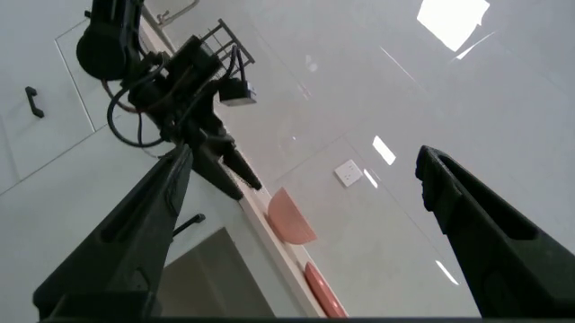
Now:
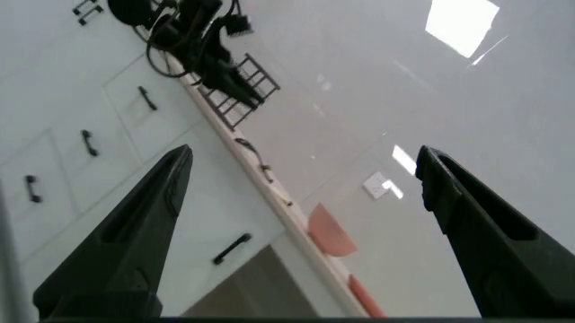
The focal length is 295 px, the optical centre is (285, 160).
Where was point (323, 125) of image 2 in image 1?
[302, 106]
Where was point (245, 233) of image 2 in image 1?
[199, 214]
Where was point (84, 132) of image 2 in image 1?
[29, 89]
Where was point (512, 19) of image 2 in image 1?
[502, 15]
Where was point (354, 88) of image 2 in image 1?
[337, 71]
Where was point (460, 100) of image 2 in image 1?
[441, 94]
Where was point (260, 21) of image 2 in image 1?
out of view
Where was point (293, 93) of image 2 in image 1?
[275, 72]
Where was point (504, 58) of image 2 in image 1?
[489, 55]
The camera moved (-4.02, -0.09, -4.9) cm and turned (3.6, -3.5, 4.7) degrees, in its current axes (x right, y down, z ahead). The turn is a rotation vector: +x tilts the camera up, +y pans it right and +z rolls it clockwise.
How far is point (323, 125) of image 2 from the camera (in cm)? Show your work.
In image 1: (302, 106)
Lens distortion: small
Corrected for the turn = (302, 106) rotated by (-3.6, 3.5, -4.7) degrees = (316, 123)
Disparity in x = 316 - 323 = -7 px, too small to triangulate
Depth by eye: about 139.4 cm
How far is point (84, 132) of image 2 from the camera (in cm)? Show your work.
In image 1: (29, 89)
Lens distortion: small
Corrected for the turn = (29, 89) rotated by (-3.6, 3.5, -4.7) degrees = (58, 130)
Disparity in x = 58 - 84 = -26 px
Pixels from centre = 58 - 285 = -227 px
Depth = (focal length * move right - pixels from centre * move ahead) / disparity = (295 * (-4.02) - (-227) * (-4.9)) / (-26) = (-1185.9 - 1112.3) / (-26) = -2298.2 / (-26) = 88.4 cm
